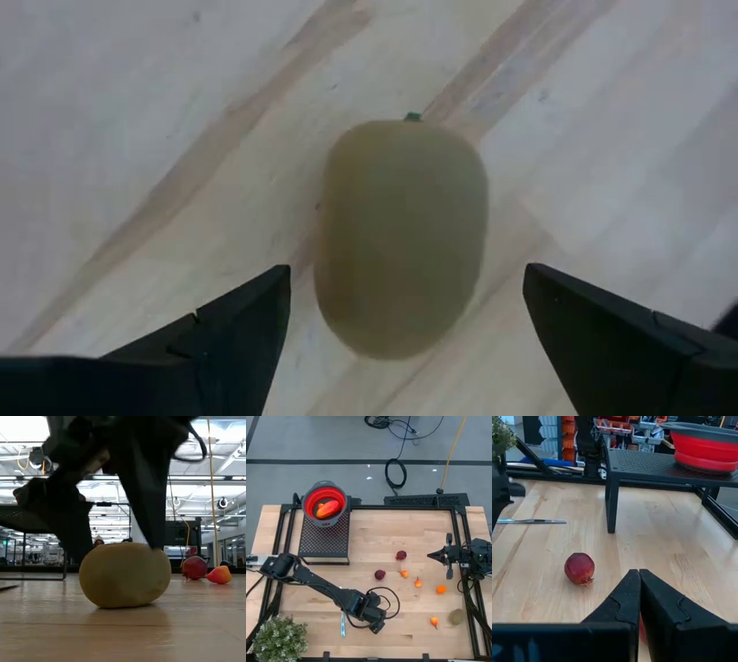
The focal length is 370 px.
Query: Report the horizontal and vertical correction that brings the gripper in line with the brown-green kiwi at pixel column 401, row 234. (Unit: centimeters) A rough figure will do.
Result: 0 centimetres to the left, then 2 centimetres up
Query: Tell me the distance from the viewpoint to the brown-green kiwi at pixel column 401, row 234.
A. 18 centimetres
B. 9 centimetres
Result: B.
